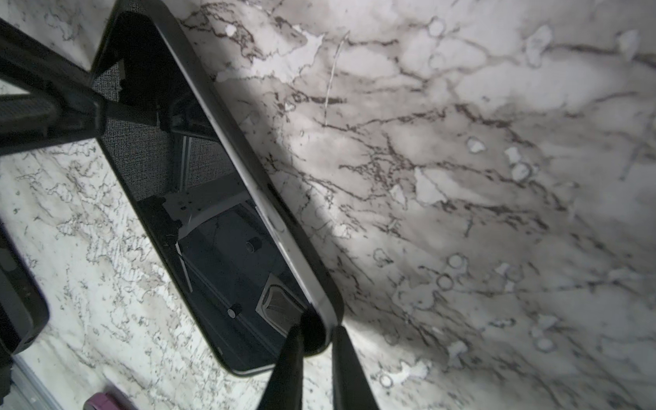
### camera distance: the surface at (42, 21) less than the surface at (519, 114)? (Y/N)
N.

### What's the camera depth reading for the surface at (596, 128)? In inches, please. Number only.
2.8

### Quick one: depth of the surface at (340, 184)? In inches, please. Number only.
3.9

